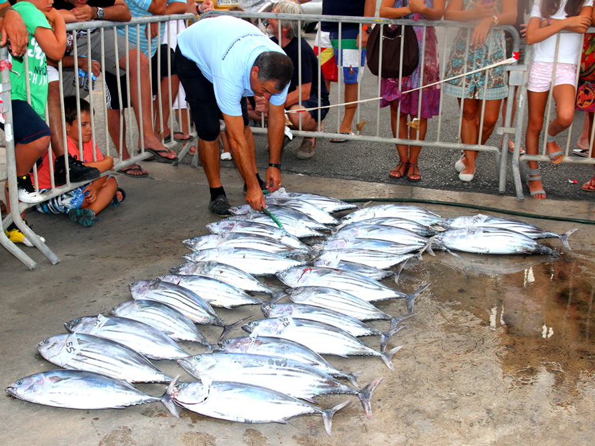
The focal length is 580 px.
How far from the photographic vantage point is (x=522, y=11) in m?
5.89

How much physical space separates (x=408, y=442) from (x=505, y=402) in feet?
1.80

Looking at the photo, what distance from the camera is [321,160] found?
6558 millimetres

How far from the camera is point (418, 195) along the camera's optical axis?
17.6 ft

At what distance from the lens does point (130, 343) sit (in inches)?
116

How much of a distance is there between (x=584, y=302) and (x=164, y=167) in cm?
425

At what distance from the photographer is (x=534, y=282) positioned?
378 centimetres

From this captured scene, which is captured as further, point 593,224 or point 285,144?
point 285,144

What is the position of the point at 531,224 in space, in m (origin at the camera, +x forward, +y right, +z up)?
(4.40, 1.78, -0.01)

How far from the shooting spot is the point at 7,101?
147 inches

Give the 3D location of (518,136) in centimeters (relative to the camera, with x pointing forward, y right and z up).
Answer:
(536, 205, 80)

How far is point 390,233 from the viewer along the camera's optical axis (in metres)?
4.22

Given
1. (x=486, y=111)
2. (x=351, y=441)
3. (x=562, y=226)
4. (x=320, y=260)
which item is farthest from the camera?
(x=486, y=111)

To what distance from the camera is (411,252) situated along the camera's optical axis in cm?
412

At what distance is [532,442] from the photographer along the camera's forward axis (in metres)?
2.43

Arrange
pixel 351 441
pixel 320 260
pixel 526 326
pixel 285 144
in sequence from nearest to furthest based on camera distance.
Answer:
pixel 351 441, pixel 526 326, pixel 320 260, pixel 285 144

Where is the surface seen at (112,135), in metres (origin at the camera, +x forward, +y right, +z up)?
(5.92, -1.89, 0.89)

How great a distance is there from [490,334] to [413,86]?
3.19 metres

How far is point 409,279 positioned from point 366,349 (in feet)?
3.26

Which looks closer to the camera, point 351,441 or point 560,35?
point 351,441

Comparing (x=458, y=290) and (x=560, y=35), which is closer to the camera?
(x=458, y=290)

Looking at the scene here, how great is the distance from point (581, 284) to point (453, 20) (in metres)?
2.80

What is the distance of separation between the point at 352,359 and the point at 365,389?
0.35 meters
